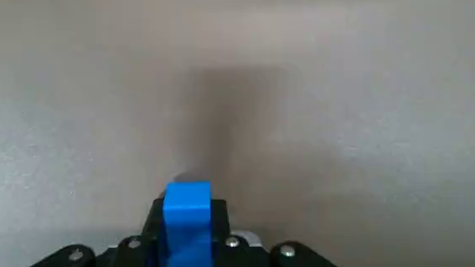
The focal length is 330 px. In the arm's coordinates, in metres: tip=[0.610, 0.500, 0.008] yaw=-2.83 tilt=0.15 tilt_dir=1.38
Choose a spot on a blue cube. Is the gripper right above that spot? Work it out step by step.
Blue cube: at (188, 227)
Spot straight below the gripper: (192, 212)
Gap right in the picture ≈ 0.001 m
Gap up in the picture ≈ 0.011 m (measured in the arm's xy plane; from this camera angle, the point appears below the landing spot)
Picture right, in the arm's axes = (cos(yaw), sin(yaw)) = (cos(-2.83), sin(-2.83)) = (-0.952, -0.307)
Picture up, in the arm's axes = (-sin(yaw), cos(yaw)) = (0.307, -0.952)
Move = gap right × picture right + gap up × picture up = 0.001 × (-0.952, -0.307) + 0.011 × (0.307, -0.952) = (0.002, -0.011) m
Target = tip + move = (0.610, 0.500) + (0.002, -0.011) = (0.612, 0.489) m
Length of the move = √(0.002² + (-0.011)²) = 0.011 m
Lined up (within 0.02 m)? 0.011 < 0.02, so yes
